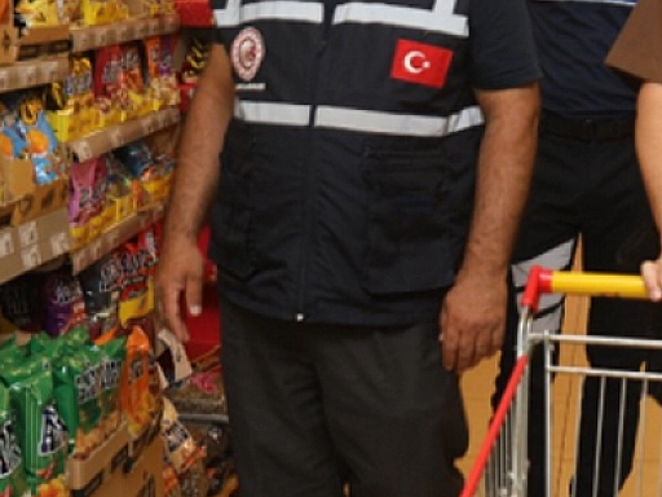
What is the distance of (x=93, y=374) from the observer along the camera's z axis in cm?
389

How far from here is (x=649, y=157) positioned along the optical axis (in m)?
2.93

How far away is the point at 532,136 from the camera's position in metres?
3.62

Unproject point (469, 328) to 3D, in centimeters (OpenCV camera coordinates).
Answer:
(26, 15, 357)

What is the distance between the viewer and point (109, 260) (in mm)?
4591

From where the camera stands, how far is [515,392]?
230cm

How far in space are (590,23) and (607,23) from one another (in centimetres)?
4

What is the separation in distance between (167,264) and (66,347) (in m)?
0.29

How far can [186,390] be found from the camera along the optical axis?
543cm

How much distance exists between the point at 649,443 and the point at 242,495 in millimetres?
2442

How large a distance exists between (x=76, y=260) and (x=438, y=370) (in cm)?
92

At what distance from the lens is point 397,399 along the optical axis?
361 cm

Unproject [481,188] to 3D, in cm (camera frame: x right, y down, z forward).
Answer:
(29, -11, 362)

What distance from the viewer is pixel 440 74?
3505 millimetres

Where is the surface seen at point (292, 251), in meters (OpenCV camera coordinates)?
(-0.07, 0.01, 3.53)

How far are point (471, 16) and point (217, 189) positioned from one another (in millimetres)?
639

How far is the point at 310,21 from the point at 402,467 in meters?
0.87

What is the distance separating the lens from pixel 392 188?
3.51 metres
